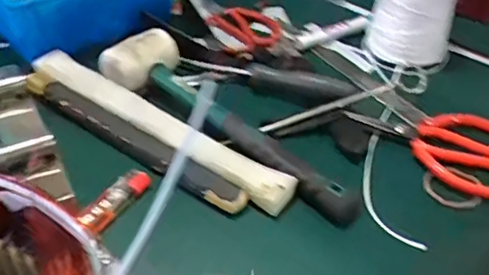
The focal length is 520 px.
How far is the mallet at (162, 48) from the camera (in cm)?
48.0
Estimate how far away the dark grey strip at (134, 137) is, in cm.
47.7
